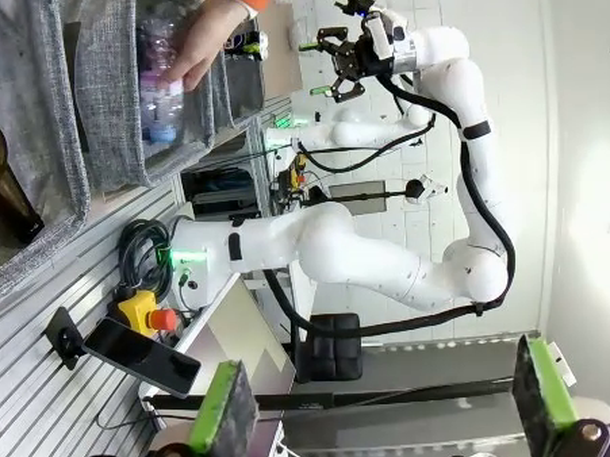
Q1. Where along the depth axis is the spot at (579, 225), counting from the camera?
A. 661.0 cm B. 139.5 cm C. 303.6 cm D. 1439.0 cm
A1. C

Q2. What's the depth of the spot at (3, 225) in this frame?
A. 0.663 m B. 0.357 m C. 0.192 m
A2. B

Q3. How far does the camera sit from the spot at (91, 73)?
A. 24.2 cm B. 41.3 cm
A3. B

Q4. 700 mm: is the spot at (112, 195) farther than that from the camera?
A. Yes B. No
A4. B

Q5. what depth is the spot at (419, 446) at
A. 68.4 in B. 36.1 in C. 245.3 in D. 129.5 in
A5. D

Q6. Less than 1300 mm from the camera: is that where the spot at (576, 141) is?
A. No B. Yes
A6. A

